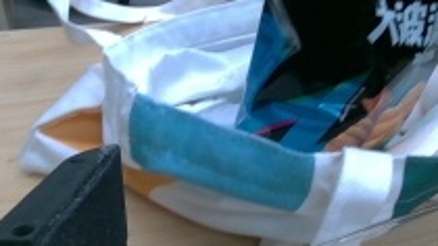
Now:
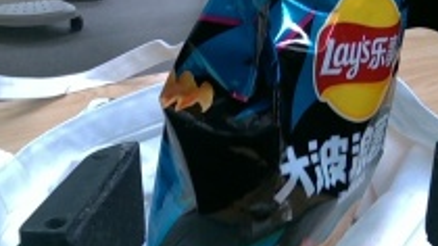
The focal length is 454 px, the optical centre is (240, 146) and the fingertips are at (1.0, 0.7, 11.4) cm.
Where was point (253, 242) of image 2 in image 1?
[345, 80]
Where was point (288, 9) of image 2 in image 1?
out of view
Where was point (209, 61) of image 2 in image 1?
out of view
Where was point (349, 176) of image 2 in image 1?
[424, 41]
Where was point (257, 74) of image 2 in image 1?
out of view
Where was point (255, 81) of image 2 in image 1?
out of view
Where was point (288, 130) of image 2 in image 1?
out of view
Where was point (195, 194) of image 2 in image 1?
[298, 39]
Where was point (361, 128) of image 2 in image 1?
out of view
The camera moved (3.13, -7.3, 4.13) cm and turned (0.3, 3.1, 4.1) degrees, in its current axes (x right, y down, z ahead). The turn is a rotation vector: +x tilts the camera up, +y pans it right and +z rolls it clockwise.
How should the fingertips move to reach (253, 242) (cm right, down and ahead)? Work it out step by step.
Same point in image 1: (345, 80)
Lens distortion: small
Without the rotation = (345, 80) rotated by (-0.3, -3.1, -4.1) degrees = (315, 77)
Parallax in y = 77 − 242 = -165 px
Pixels from centre = 77 − 146 = -69 px
Depth = (focal length × move down − pixels from centre × move ahead) ÷ parallax = (454 × (-7.3) − (-69) × 4.13) ÷ (-165) = (-3314.2 − (-284.97)) ÷ (-165) = -3029.23 ÷ (-165) = 18.4 cm
Right of the camera = (x − centre x) × depth ÷ focal length = (253 − 240) × 18.4 ÷ 454 = 0.5 cm
Down from the camera = (y − centre y) × depth ÷ focal length = (242 − 146) × 18.4 ÷ 454 = 3.9 cm
Offset = (right, down, depth) − fingertips = (0.5, 3.9, 18.4) − (1.0, 0.7, 11.4) = (-0.5, 3.2, 7.0) cm
Between the fingers? no
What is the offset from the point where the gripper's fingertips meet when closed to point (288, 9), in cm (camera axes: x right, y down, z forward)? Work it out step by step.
Same point in image 1: out of view, so can't triangulate
Depth ≈ 16.8 cm
Right of the camera = (x − centre x) × depth ÷ focal length = (288 − 240) × 16.8 ÷ 454 = 1.8 cm
Down from the camera = (y − centre y) × depth ÷ focal length = (9 − 146) × 16.8 ÷ 454 = -5.1 cm
Offset = (right, down, depth) − fingertips = (1.8, -5.1, 16.8) − (1.0, 0.7, 11.4) = (0.8, -5.8, 5.4) cm
Between the fingers? no
